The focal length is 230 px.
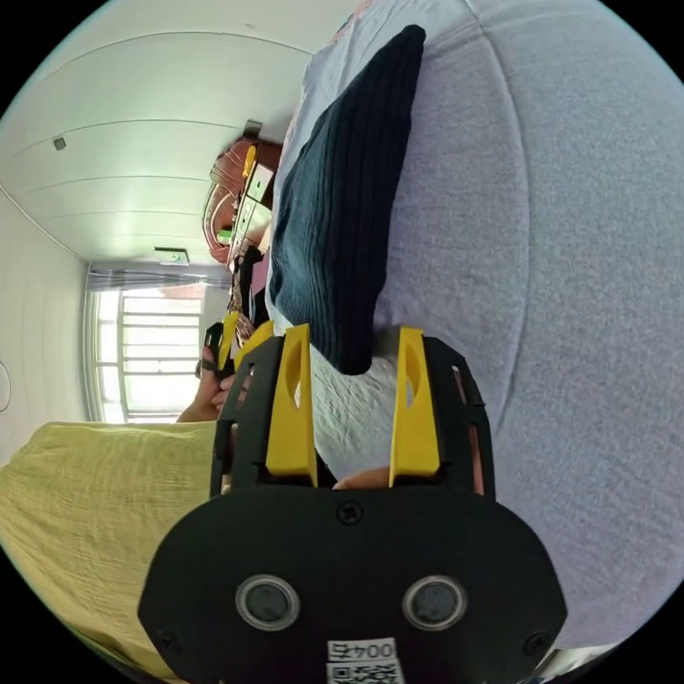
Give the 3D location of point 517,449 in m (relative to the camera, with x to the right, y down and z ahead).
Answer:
(0.099, 0.063, 0.099)

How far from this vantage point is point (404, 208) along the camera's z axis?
16.7cm

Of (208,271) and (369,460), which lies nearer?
(369,460)

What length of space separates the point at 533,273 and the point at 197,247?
3.62 metres

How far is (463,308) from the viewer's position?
13.1 centimetres

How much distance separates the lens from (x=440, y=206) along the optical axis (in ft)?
0.45

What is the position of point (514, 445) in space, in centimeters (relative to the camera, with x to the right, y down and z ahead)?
(9.8, 6.0, 10.1)

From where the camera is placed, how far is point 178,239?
2.42m

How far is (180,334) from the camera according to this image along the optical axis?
3.32 metres

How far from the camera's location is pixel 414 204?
15.7cm

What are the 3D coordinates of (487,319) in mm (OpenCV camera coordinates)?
(85, -13, 117)

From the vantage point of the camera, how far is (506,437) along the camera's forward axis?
0.11 meters

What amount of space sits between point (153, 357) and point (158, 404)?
0.81 metres

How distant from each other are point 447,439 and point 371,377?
0.616 feet

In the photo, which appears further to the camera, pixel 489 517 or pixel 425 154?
pixel 425 154

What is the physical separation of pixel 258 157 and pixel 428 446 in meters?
1.68

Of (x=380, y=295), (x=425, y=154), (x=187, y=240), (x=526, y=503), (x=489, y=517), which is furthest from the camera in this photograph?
(x=187, y=240)

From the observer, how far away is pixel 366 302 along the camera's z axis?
0.20m

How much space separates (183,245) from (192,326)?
4.452 feet

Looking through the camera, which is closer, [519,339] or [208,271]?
[519,339]

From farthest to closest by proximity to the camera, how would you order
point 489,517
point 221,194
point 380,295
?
point 221,194 > point 380,295 > point 489,517

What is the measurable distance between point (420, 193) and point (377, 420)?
0.22 metres

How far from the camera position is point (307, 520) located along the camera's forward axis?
4.4 centimetres
